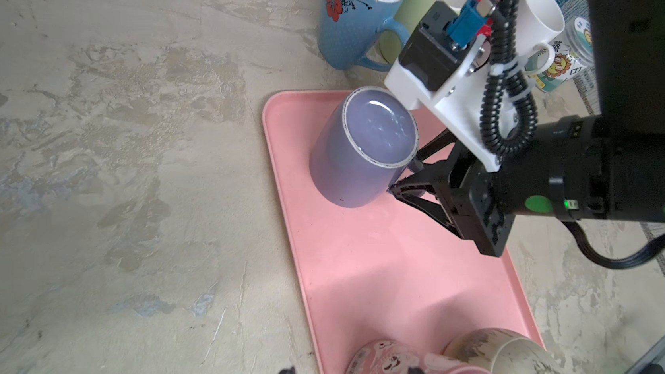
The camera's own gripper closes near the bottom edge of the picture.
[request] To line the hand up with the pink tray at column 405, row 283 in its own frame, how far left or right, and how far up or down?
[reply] It's 2.4 inches right and 4.5 inches down in the gripper's frame.
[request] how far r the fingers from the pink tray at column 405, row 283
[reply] Estimated at 8.2 inches.
